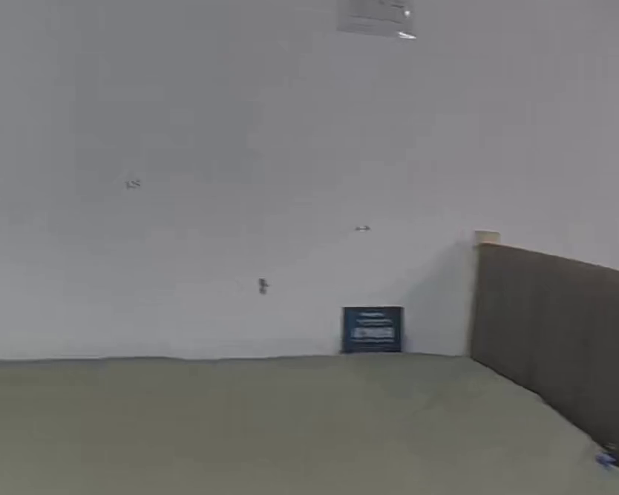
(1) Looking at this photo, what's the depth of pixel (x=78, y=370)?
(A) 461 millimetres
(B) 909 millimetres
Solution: (B)
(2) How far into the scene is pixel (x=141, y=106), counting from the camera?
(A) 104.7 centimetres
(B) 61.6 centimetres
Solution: (A)
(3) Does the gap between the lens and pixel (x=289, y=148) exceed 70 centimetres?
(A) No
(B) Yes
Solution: (B)
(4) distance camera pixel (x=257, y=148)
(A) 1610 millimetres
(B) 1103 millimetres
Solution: (B)
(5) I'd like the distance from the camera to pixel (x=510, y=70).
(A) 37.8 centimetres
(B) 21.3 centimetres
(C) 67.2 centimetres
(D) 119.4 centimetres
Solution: (D)
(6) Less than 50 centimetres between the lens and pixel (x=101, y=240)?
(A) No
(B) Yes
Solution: (A)
